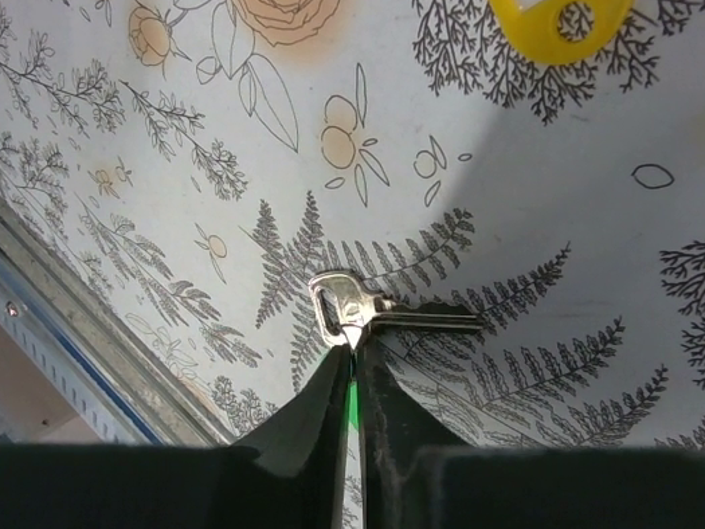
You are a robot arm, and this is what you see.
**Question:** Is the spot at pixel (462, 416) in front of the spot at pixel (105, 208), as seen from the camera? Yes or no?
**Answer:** Yes

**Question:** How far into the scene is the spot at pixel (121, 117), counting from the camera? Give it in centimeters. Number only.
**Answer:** 18.0

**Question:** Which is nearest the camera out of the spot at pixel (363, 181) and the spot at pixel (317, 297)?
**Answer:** spot at pixel (363, 181)

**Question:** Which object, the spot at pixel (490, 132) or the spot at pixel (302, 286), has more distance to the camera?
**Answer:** spot at pixel (302, 286)

